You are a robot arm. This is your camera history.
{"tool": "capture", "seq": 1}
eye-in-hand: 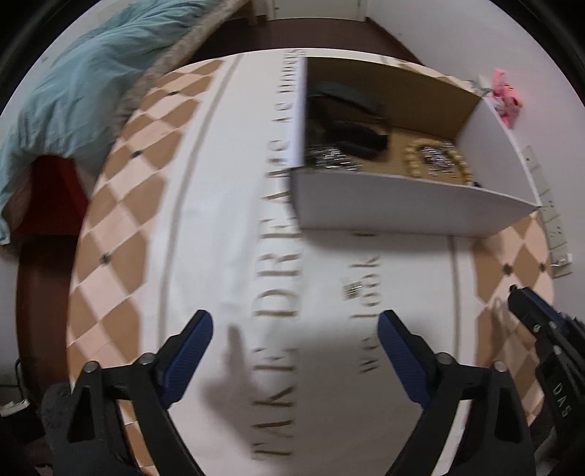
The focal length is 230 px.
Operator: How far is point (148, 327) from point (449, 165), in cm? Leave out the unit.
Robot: 29.9
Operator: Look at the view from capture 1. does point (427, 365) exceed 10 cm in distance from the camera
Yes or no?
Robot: no
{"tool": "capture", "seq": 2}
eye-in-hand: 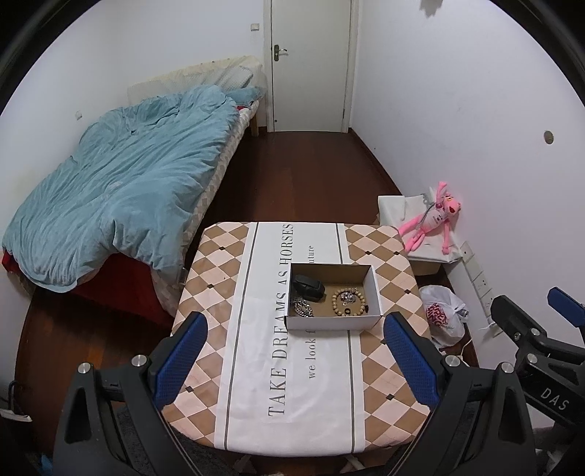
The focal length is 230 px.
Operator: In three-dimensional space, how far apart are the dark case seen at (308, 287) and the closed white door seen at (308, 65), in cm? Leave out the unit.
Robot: 231.6
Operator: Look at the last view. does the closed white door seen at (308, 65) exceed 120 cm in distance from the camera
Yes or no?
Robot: yes
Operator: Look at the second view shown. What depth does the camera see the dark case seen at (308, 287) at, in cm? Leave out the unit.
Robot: 44.6
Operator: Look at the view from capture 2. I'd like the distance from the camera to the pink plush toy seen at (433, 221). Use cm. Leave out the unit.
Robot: 89.5
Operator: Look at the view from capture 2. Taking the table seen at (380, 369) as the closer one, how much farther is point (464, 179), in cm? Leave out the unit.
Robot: 38.1
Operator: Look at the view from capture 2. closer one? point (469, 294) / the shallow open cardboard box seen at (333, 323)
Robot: shallow open cardboard box seen at (333, 323)
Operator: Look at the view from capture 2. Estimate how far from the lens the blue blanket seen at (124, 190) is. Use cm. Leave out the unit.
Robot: 47.4
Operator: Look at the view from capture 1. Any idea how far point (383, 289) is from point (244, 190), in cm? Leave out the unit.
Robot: 12.6
